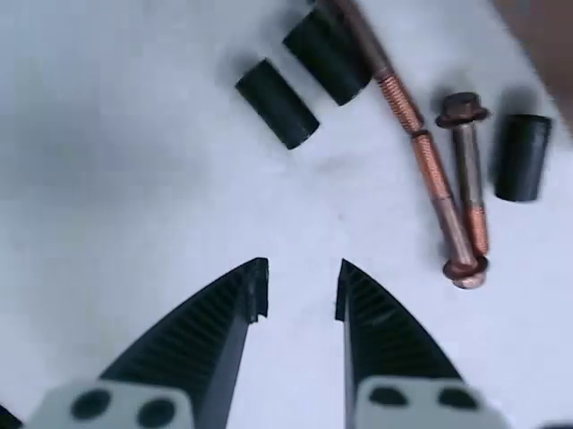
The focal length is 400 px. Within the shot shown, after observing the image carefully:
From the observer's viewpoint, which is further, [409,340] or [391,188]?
[391,188]

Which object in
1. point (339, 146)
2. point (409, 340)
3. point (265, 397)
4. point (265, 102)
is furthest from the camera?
point (265, 397)

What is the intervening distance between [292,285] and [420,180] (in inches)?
3.12

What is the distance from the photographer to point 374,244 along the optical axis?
0.631 feet

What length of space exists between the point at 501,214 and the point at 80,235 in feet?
0.65

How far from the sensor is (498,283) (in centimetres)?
19.9

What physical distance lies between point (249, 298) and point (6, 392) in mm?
202

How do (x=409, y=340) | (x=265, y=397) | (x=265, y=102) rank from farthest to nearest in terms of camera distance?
(x=265, y=397) → (x=265, y=102) → (x=409, y=340)

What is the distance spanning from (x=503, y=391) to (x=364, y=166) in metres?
0.15

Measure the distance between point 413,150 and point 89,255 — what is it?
0.16m

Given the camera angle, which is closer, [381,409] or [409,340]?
[381,409]

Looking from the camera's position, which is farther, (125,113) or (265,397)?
(265,397)

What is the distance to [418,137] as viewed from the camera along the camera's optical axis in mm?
168

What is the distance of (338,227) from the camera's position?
0.622 ft

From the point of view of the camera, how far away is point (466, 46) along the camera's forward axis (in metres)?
0.16

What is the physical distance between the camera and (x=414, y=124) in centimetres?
16.6

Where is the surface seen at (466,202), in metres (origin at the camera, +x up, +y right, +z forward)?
(0.005, 0.074, 0.176)

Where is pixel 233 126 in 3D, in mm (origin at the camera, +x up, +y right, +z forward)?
(38, -27, 174)

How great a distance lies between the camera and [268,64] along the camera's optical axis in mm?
155

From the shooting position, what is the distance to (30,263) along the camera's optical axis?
19.8 cm

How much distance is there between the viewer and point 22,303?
20.6cm

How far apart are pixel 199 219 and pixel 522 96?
15.0cm

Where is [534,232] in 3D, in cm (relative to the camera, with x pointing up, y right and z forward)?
(-0.8, 11.2, 18.9)
